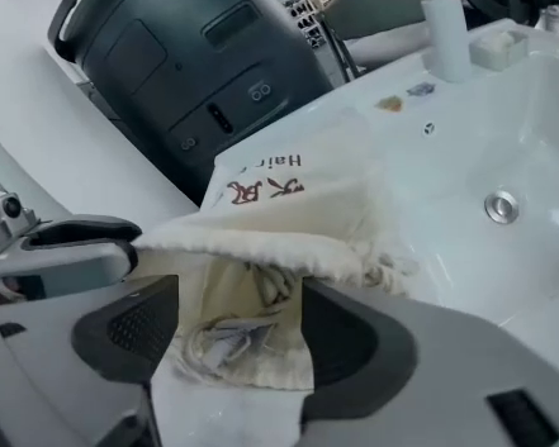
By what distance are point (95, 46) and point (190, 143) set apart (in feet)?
1.197

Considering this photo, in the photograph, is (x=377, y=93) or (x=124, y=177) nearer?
(x=377, y=93)

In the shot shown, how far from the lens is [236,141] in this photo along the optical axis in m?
0.445

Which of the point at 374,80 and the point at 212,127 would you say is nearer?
the point at 374,80

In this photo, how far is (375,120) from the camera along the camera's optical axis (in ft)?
0.784

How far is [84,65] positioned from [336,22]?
0.719 meters

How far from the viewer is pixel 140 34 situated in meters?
0.212

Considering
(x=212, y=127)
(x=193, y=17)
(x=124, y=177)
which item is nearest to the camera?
(x=193, y=17)

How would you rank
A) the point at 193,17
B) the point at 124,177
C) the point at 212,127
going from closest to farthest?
the point at 193,17 → the point at 124,177 → the point at 212,127

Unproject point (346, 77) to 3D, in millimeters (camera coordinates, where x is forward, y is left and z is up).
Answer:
(629, -298, 563)

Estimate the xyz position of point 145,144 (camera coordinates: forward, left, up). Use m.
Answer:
(0.422, 0.375, 0.212)

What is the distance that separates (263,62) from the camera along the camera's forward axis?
321 mm

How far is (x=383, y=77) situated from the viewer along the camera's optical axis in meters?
0.242

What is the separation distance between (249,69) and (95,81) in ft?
1.374

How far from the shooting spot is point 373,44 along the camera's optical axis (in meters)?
0.409

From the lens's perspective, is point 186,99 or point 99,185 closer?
point 99,185

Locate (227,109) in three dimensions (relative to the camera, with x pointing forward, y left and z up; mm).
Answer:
(382, 115, 265)

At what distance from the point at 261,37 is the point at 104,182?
461 mm

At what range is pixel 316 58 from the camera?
37.4 centimetres

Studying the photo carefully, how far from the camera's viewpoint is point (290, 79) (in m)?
0.362

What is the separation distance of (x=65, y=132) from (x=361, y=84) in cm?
57.1

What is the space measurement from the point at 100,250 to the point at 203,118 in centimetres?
41.9

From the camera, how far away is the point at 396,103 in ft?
0.755
